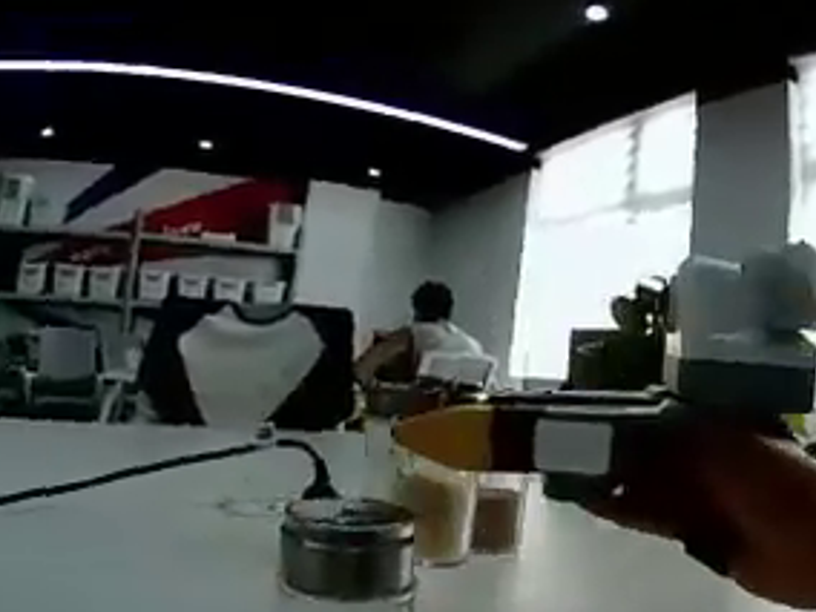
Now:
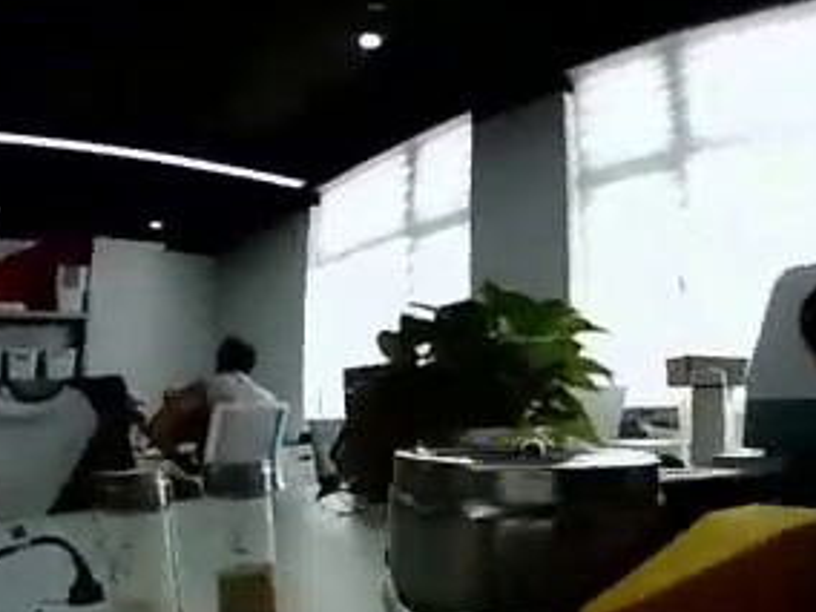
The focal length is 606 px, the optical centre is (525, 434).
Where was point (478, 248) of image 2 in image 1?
[699, 228]
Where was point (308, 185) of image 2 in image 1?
[530, 149]
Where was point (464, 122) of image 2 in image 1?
[689, 101]
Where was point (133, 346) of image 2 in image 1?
[343, 285]
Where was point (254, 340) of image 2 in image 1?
[457, 292]
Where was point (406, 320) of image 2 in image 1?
[641, 289]
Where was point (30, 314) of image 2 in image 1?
[239, 245]
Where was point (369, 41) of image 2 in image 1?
[595, 14]
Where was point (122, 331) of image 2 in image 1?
[332, 271]
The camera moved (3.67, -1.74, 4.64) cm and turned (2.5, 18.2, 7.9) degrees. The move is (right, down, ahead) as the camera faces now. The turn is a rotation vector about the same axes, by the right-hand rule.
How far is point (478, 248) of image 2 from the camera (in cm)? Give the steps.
In image 1: (699, 228)
Lens distortion: too large to triangulate
Depth: about 310.1 cm
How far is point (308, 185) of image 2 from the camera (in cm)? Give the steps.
In image 1: (530, 149)
Lens distortion: too large to triangulate
Depth: about 405.5 cm
